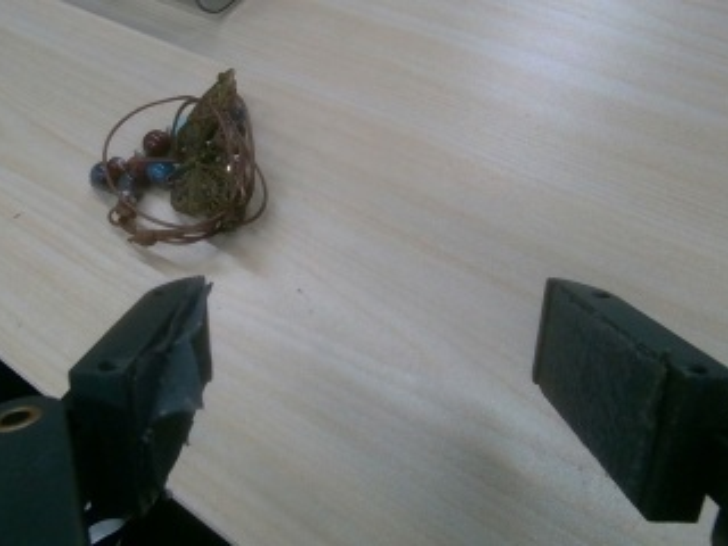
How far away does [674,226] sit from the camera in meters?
0.157

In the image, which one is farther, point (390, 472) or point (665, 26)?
point (665, 26)

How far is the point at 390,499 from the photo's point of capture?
0.120 meters

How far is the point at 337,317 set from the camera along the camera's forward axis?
0.474 feet

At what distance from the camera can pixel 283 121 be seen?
18.4cm

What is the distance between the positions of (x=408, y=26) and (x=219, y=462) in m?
0.183

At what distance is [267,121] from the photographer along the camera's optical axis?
0.184 metres

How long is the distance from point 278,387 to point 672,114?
0.163 metres

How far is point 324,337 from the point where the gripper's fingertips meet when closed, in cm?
3.3

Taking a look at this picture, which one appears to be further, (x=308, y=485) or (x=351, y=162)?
(x=351, y=162)

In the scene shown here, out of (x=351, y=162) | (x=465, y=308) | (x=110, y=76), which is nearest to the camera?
(x=465, y=308)

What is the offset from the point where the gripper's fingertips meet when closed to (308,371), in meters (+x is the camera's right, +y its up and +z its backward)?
(-0.016, -0.021, -0.024)

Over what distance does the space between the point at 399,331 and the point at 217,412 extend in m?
0.055

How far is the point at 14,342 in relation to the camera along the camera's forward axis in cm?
14.1

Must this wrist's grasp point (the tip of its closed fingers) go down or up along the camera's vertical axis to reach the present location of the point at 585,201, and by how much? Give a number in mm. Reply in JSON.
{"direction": "up", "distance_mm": 29}

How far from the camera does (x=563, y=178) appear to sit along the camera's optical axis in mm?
168

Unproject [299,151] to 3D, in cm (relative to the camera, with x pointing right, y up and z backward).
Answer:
(-2.3, 4.4, -17.6)

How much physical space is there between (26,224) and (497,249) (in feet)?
0.519

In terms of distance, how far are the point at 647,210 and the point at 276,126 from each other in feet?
0.419

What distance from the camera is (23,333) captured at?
0.467 ft

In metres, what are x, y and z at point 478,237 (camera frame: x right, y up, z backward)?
(0.035, 0.011, -0.157)

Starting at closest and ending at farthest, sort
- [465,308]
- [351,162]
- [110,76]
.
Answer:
[465,308] → [351,162] → [110,76]

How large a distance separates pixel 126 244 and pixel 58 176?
4.5cm

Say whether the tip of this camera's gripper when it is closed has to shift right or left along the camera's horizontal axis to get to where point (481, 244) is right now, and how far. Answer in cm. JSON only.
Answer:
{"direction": "right", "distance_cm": 3.6}

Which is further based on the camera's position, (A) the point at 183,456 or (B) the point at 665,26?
(B) the point at 665,26

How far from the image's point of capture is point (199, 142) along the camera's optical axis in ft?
0.523

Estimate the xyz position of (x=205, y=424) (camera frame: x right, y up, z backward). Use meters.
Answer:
(-0.042, -0.041, -0.130)
